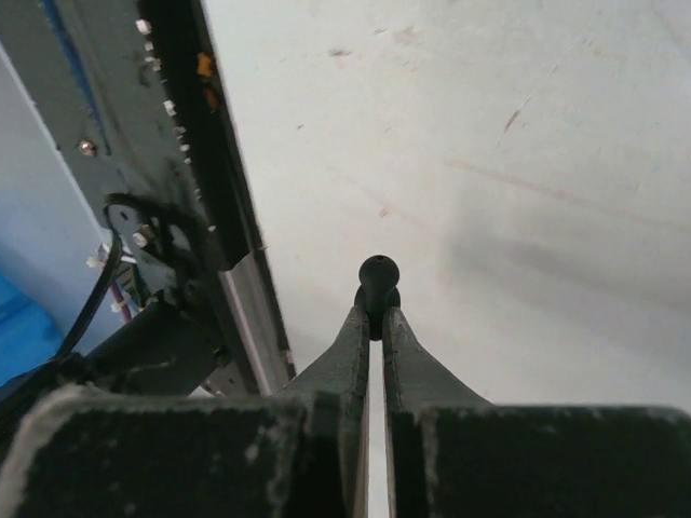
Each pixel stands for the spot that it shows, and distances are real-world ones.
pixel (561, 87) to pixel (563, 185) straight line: 2.8 centimeters
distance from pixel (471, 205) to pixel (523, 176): 2.2 centimeters
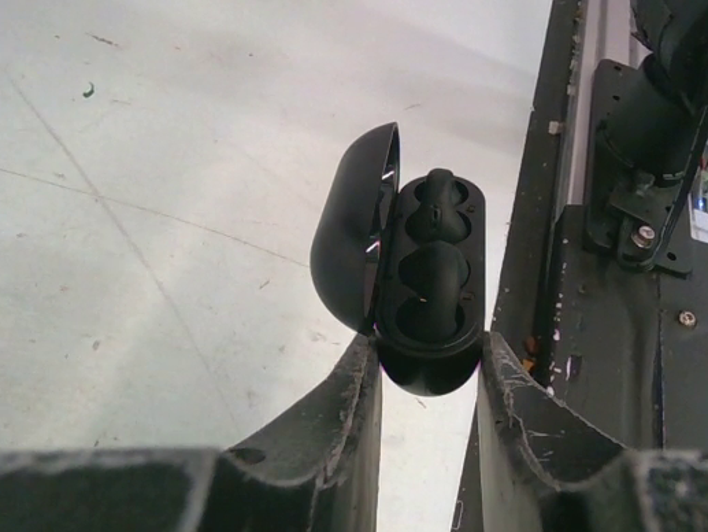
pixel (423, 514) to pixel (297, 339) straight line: 9.7 centimeters
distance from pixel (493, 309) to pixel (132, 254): 18.2 centimeters
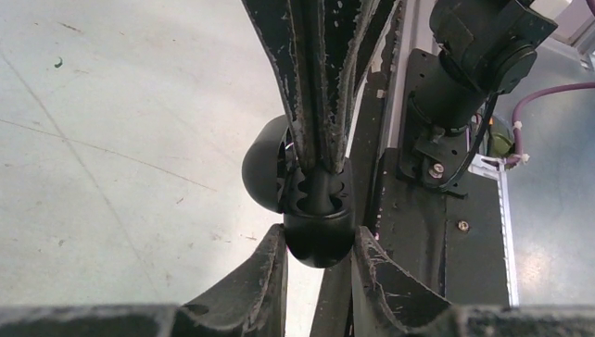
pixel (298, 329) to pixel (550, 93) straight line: 46.4 centimeters
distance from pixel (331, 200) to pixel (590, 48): 67.6 centimeters
